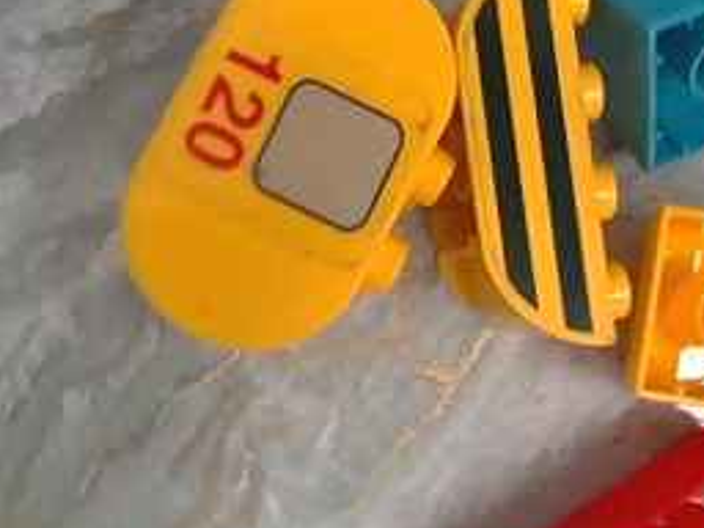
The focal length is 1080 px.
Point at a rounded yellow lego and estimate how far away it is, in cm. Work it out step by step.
Pixel: (281, 166)
Edge pixels: (177, 89), (401, 211)
Apparent size = √((401 - 177)² + (211 - 89)²) = 255 px
Actual size ≈ 3.8 cm
Depth = focal length · actual size / apparent size = 1080 · 3.8 / 255 = 16.1 cm
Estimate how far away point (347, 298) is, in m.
0.162
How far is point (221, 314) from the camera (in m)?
0.160
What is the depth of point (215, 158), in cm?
16.1
